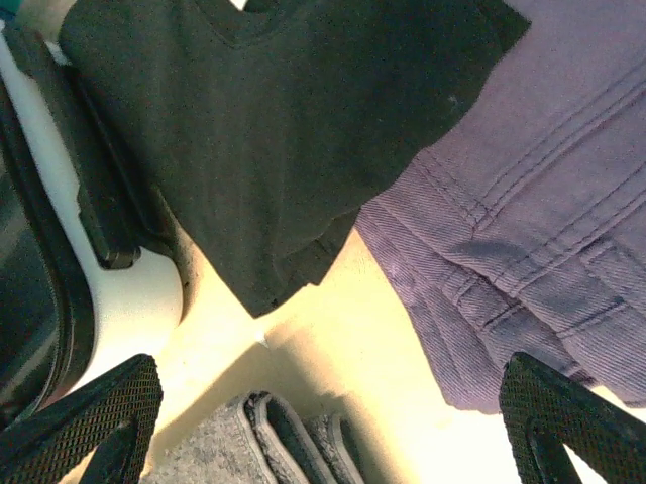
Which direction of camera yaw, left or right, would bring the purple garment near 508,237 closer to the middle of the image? right
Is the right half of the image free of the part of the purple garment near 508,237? no
